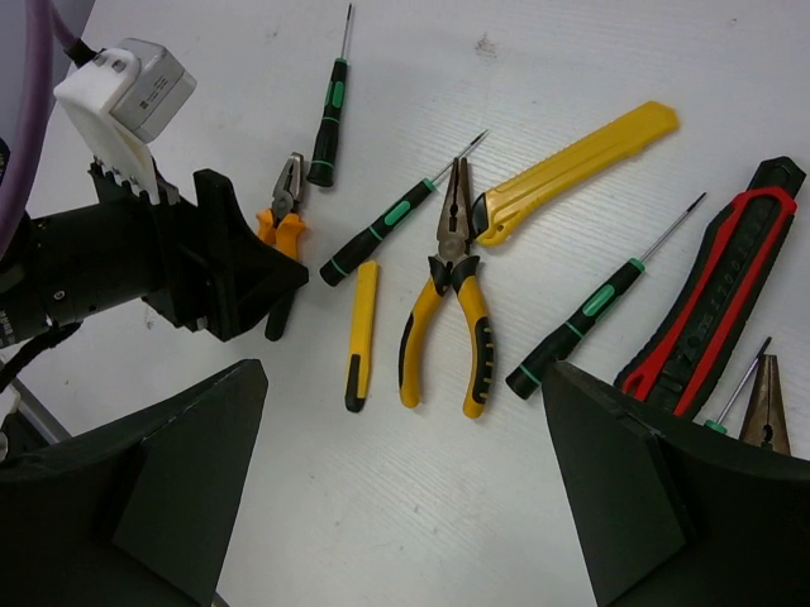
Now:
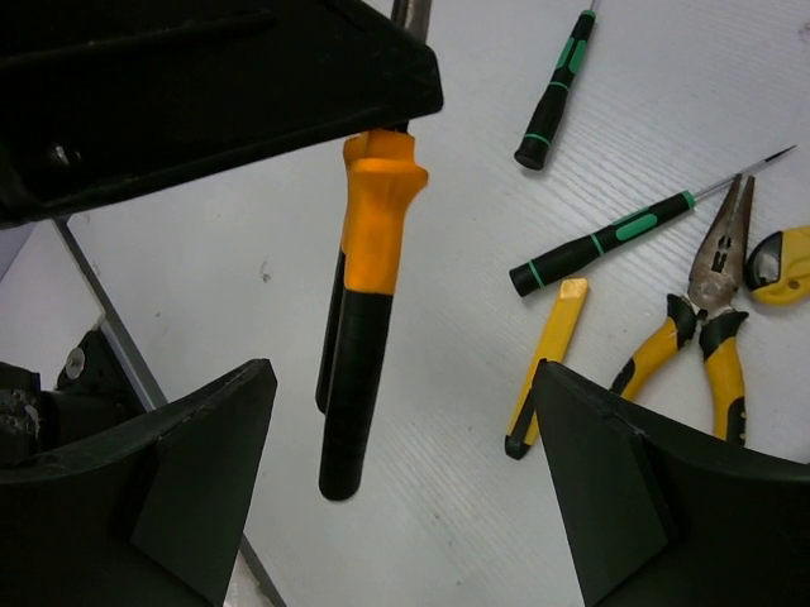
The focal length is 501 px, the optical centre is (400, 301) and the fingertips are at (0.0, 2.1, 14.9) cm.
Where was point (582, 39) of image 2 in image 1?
[339, 80]
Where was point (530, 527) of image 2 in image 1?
[378, 462]
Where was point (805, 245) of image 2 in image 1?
[499, 199]
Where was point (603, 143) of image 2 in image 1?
[370, 155]
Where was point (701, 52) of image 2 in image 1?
[420, 74]
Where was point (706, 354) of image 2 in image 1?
[457, 294]
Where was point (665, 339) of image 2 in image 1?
[429, 291]
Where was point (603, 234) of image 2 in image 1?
[377, 224]
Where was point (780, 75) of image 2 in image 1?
[470, 80]
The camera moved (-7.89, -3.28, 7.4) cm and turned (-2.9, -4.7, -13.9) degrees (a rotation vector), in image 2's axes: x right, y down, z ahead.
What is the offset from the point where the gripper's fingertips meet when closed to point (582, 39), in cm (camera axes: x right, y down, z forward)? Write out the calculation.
Same point in image 1: (339, 80)
Lens distortion: small
Without the rotation = (339, 80) rotated by (2.9, 4.7, 13.9) degrees = (438, 46)
Disparity in x = 438 − 582 = -144 px
Pixels from centre = 438 − 400 = 38 px
Depth = (focal length × move right − pixels from centre × move ahead) / disparity = (501 × (-7.89) − 38 × 7.4) / (-144) = (-3952.89 − 281.2) / (-144) = -4234.09 / (-144) = 29.4 cm
Right of the camera ≈ 10.8 cm
Down from the camera ≈ -15.6 cm
From the fingertips = (right, down, depth) − fingertips = (10.8, -15.6, 29.4) − (0.0, 2.1, 14.9) = (10.8, -17.7, 14.5) cm
Between the fingers? no
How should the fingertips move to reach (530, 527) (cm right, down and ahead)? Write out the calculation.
Same point in image 1: (378, 462)
Lens distortion: small
Without the rotation = (378, 462) rotated by (2.9, 4.7, 13.9) degrees = (384, 429)
Disparity in x = 384 − 530 = -146 px
Pixels from centre = 384 − 400 = -16 px
Depth = (focal length × move right − pixels from centre × move ahead) / disparity = (501 × (-7.89) − (-16) × 7.4) / (-146) = (-3952.89 − (-118.4)) / (-146) = -3834.49 / (-146) = 26.3 cm
Right of the camera ≈ 6.9 cm
Down from the camera ≈ 12.0 cm
From the fingertips = (right, down, depth) − fingertips = (6.9, 12.0, 26.3) − (0.0, 2.1, 14.9) = (6.9, 9.9, 11.4) cm
Between the fingers? no
